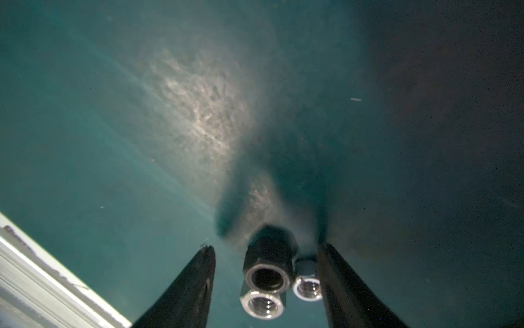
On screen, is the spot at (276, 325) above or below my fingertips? below
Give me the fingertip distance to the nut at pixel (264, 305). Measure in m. 0.028 m
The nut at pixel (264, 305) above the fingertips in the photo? no
